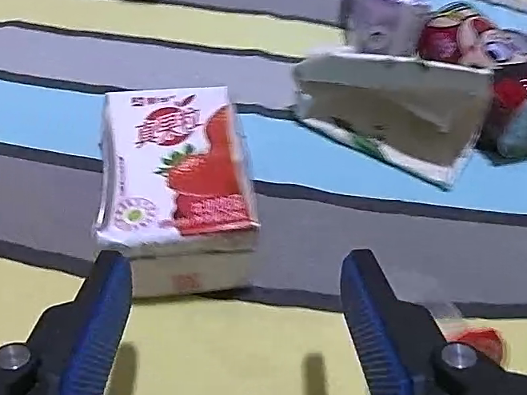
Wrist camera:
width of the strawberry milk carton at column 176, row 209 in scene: 48 mm.
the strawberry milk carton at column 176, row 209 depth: 154 mm.
